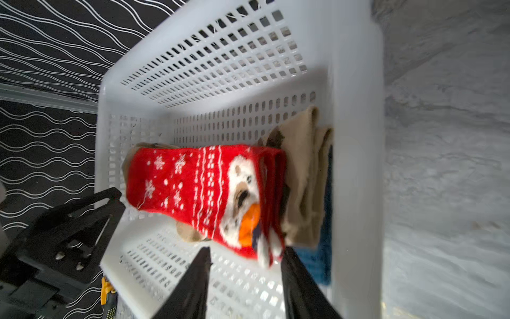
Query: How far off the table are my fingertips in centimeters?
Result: I'd estimate 10.4 centimetres.
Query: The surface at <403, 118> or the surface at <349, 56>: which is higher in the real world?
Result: The surface at <349, 56> is higher.
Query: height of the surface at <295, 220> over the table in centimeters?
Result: It's 8.2 centimetres up.
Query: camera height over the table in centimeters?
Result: It's 18.5 centimetres up.
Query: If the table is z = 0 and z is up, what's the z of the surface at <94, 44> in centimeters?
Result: Its height is 7.3 centimetres.
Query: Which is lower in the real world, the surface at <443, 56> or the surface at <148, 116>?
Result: The surface at <443, 56> is lower.
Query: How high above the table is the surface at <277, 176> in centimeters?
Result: It's 7.7 centimetres up.
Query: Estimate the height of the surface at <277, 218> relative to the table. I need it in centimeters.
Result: Its height is 8.1 centimetres.
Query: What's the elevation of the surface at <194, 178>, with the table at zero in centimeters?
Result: It's 5.8 centimetres up.
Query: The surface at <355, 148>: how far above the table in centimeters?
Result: Its height is 9.3 centimetres.
